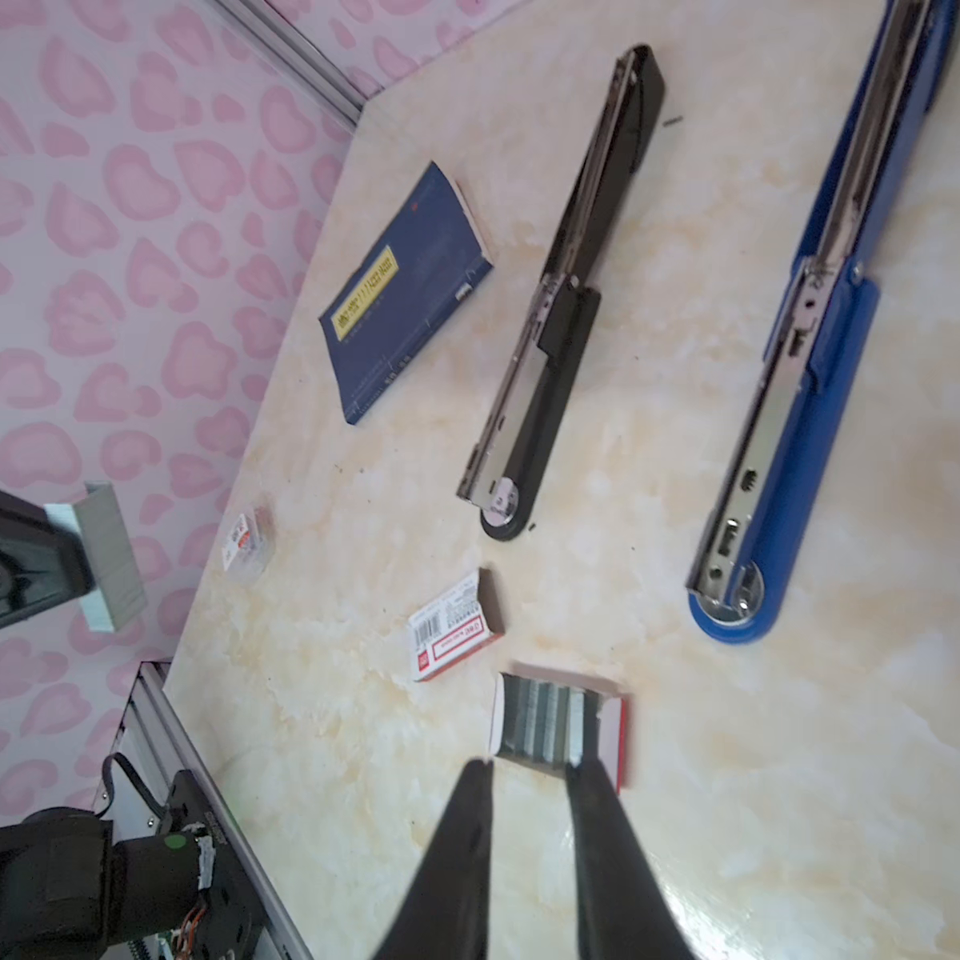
the small white red-labelled box seen at (455, 625) left-right offset - 4.0cm left
the blue-based stapler seen at (738, 582) distance from fingertips - 14.4cm
end effector to the small white red-labelled box seen at (455, 625) axial - 18.8cm
